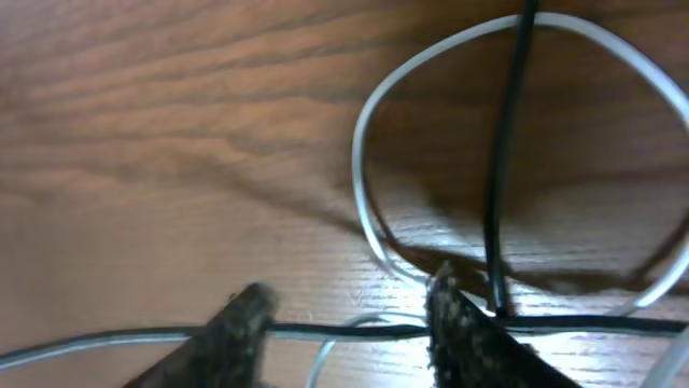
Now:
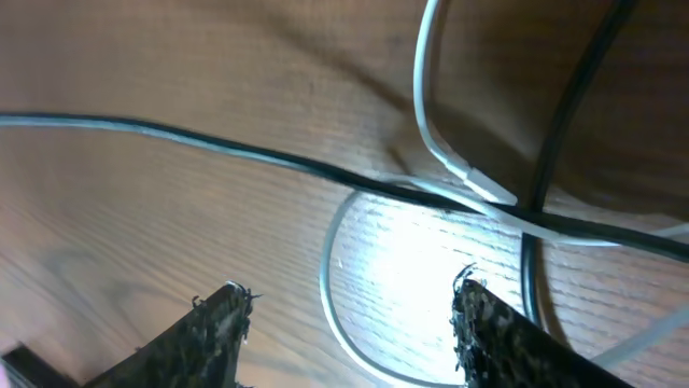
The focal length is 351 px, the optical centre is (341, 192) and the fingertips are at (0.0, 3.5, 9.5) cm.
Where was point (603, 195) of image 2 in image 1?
[560, 283]
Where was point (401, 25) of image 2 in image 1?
[341, 172]
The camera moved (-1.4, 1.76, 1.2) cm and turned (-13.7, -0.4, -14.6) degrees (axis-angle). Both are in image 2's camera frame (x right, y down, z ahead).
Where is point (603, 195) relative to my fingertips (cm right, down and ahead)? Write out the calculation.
Same point in image 1: (560, 283)
Lens distortion: small
With the camera's turn undone = (560, 283) rotated by (13.7, 0.4, 14.6) degrees = (534, 248)
Shift in x = 534 − 603 = -69 px
Pixels from centre = 534 − 341 = 193 px
Depth = (focal length × move right − pixels from centre × move ahead) ÷ shift = (351 × (-1.4) − 193 × 1.2) ÷ (-69) = (-491.4 − 231.6) ÷ (-69) = -723 ÷ (-69) = 10.5 cm
Right of the camera ≈ 8.0 cm
Down from the camera ≈ 0.1 cm
From the fingertips = (right, down, depth) − fingertips = (8.0, 0.1, 10.5) − (0.0, 3.5, 9.5) = (8.0, -3.4, 1.0) cm
Between the fingers? no
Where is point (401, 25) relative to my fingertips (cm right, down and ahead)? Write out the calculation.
Same point in image 1: (341, 172)
Lens distortion: small
With the camera's turn undone = (341, 172) rotated by (13.7, 0.4, 14.6) degrees = (360, 87)
Shift in y = 87 − 25 = 62 px
Pixels from centre = 87 − 192 = -105 px
Depth = (focal length × move down − pixels from centre × move ahead) ÷ shift = (351 × 1.76 − (-105) × 1.2) ÷ 62 = (617.76 − (-126)) ÷ 62 = 743.76 ÷ 62 = 12.0 cm
Right of the camera = (x − centre x) × depth ÷ focal length = (401 − 341) × 12.0 ÷ 351 = 2.1 cm
Down from the camera = (y − centre y) × depth ÷ focal length = (25 − 192) × 12.0 ÷ 351 = -5.7 cm
From the fingertips = (right, down, depth) − fingertips = (2.1, -5.7, 12.0) − (0.0, 3.5, 9.5) = (2.1, -9.2, 2.5) cm
Between the fingers? no
